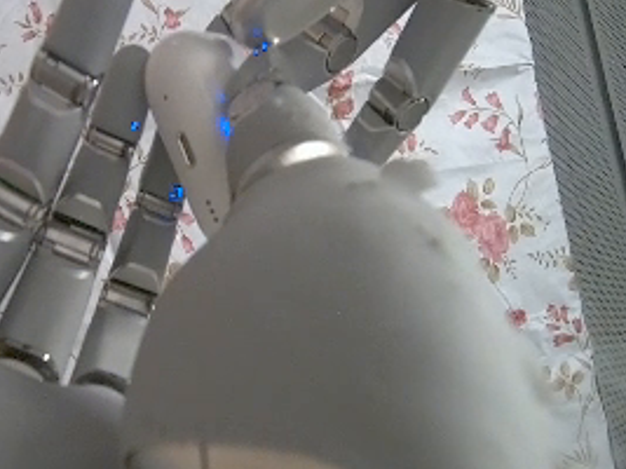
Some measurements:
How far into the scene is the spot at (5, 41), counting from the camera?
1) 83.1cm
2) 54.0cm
2

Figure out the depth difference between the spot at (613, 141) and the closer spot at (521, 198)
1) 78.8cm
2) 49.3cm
1

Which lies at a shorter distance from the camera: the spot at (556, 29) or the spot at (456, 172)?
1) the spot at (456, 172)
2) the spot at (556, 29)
1

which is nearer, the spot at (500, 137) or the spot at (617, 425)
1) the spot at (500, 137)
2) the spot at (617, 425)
1

